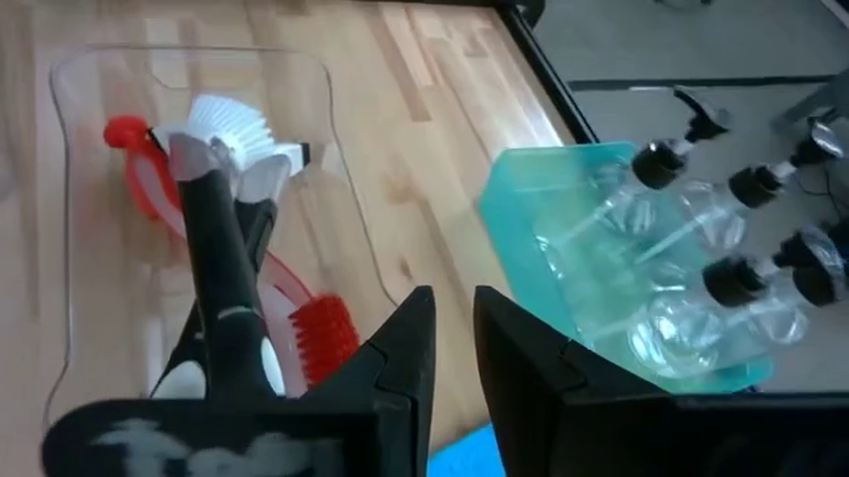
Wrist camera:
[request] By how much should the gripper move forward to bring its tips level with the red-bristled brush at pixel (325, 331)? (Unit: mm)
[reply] It's 129 millimeters.
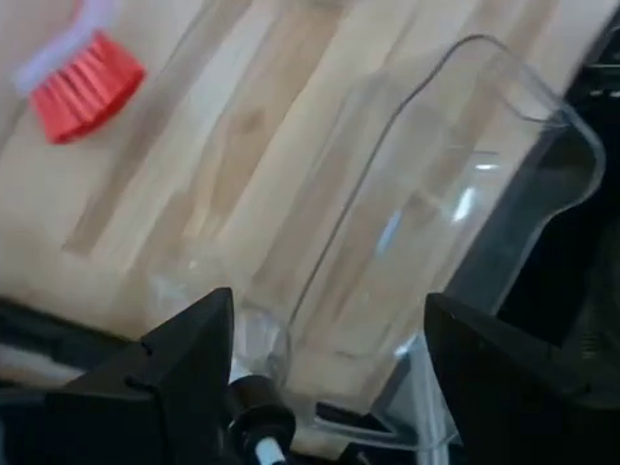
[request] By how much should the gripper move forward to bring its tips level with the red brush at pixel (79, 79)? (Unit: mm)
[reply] It's 165 millimeters.
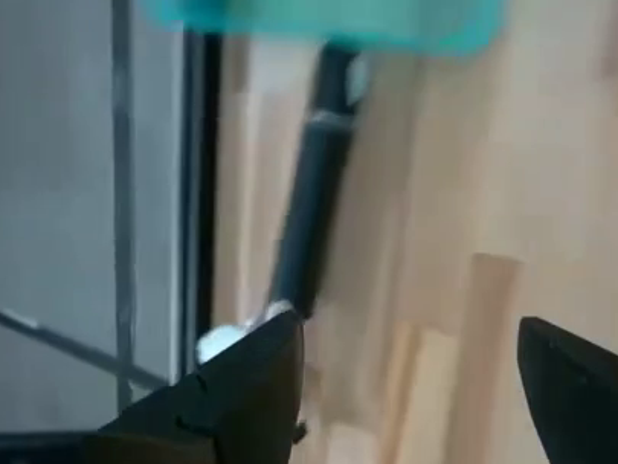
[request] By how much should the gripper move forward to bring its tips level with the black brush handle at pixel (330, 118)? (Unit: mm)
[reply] It's 205 millimeters.
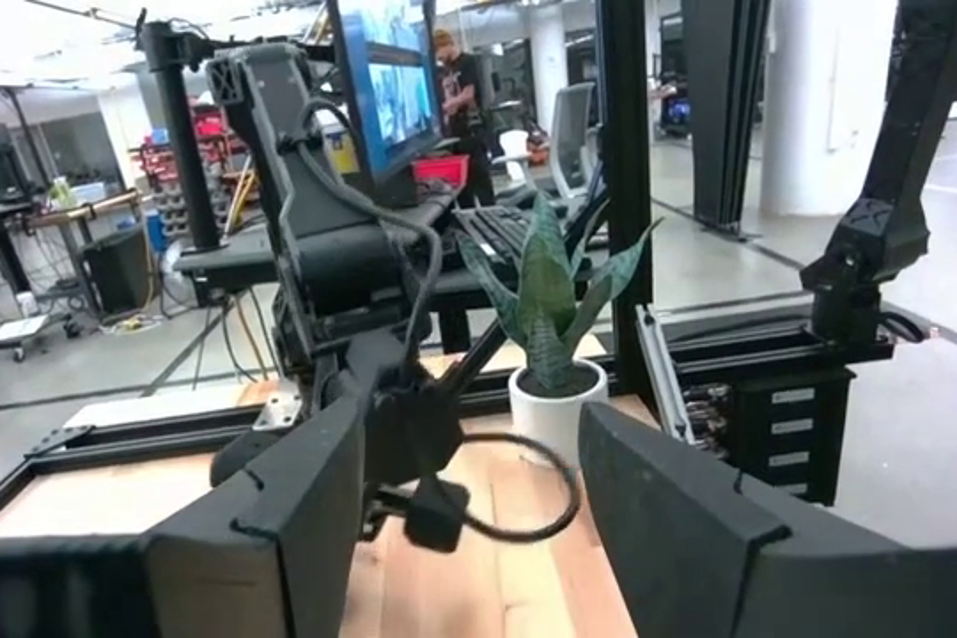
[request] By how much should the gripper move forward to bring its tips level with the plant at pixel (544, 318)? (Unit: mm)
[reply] It's 361 millimeters.
